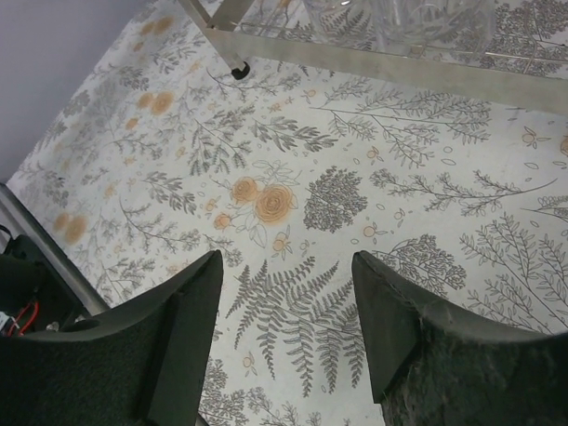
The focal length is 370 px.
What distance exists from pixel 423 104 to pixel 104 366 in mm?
321

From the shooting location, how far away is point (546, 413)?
0.144 ft

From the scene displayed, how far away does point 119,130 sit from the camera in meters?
0.519

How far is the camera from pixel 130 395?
0.068m

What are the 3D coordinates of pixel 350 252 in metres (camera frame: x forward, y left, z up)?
(0.291, -0.053, -0.032)

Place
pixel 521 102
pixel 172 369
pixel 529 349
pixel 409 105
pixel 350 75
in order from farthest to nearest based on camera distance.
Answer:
pixel 350 75 > pixel 409 105 > pixel 521 102 > pixel 172 369 > pixel 529 349

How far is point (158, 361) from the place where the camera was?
8.1 centimetres

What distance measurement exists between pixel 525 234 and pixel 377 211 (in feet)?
0.338

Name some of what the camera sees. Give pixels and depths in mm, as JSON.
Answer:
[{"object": "cloth", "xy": [286, 266], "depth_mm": 311}]

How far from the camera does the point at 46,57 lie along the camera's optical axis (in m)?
0.621

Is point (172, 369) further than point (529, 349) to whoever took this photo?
Yes

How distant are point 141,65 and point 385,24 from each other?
44.6 centimetres

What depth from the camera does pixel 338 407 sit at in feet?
0.815

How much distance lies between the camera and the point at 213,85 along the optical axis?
46.2cm

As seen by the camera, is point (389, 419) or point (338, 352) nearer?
point (389, 419)

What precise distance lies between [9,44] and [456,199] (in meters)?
0.697

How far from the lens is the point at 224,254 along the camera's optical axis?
1.135 ft

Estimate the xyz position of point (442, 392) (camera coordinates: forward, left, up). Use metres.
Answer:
(0.065, -0.029, -0.033)
